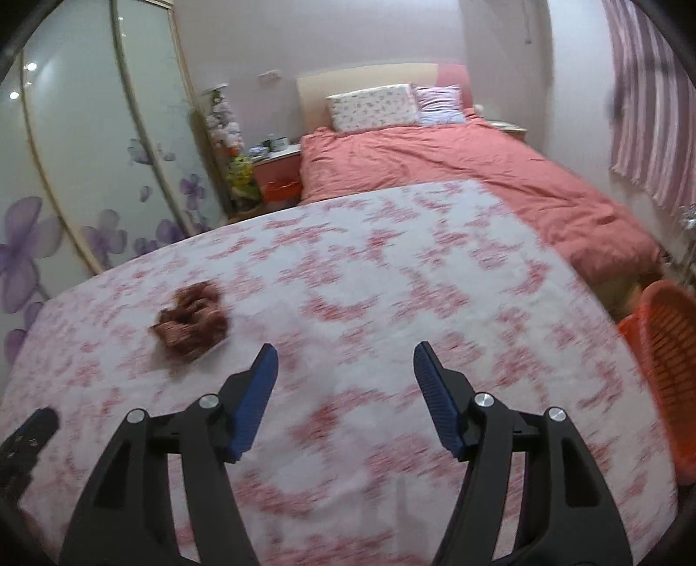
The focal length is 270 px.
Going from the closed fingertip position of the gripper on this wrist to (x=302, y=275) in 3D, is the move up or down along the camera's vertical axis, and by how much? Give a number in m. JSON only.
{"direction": "up", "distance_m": 0.046}

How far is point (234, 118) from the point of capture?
5.705 ft

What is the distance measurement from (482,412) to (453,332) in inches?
5.19

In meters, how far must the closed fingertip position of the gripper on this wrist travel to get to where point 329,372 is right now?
0.065

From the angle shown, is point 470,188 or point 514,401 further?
point 470,188

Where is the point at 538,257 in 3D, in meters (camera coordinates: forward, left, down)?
(0.232, -0.206, -0.030)

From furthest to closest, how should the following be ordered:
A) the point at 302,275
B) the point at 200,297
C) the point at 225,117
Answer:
the point at 225,117, the point at 302,275, the point at 200,297

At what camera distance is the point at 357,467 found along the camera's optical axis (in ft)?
0.437

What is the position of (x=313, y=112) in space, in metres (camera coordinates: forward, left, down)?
(1.815, 0.264, -1.383)

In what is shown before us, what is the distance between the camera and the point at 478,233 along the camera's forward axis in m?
0.278

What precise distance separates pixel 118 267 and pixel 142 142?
1.291 metres

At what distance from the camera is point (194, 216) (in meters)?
1.665

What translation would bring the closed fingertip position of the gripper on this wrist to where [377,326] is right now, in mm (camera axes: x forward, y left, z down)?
(81, -24, -3)

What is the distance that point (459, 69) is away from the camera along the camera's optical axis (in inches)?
63.54

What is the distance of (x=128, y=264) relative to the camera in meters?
0.396

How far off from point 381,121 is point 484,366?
2.027 meters

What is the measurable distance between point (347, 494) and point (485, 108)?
9.461 feet

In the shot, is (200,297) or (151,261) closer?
(200,297)

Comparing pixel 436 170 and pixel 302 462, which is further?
pixel 436 170

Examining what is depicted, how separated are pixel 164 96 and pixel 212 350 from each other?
6.771ft

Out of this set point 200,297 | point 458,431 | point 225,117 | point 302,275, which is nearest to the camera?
point 458,431

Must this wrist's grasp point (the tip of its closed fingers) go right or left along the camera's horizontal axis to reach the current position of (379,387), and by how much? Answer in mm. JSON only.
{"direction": "right", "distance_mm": 21}

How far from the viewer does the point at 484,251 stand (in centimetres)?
25.3

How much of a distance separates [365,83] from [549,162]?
1.487 m

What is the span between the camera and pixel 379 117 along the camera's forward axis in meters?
1.720

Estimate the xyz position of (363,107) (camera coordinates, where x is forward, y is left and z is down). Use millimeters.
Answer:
(1699, -132, -1338)

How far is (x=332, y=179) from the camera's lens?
3.826 feet
